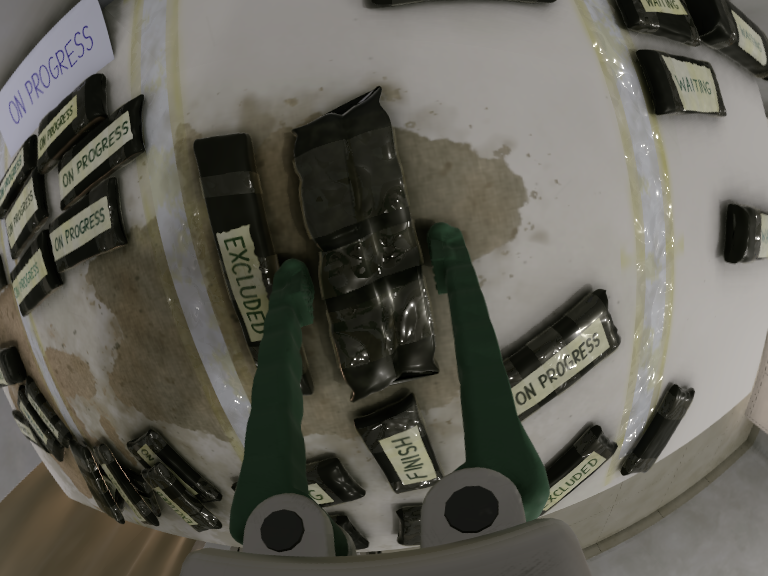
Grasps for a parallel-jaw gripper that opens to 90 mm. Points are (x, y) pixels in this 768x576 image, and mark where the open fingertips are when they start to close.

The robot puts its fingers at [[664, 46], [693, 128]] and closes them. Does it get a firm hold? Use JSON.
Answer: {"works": true}

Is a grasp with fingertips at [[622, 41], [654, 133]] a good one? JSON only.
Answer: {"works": false, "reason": "slips"}

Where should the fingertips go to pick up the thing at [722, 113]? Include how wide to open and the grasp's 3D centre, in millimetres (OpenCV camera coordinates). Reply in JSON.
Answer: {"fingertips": [[667, 47], [694, 128]], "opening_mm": 73, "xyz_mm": [245, -165, 136]}

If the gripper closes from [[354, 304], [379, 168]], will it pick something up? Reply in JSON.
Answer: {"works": false, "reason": "too_narrow"}

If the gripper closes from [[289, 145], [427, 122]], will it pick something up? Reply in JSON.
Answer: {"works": false, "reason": "off_balance"}

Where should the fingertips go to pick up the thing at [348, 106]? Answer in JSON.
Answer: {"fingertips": [[305, 259], [434, 232]]}

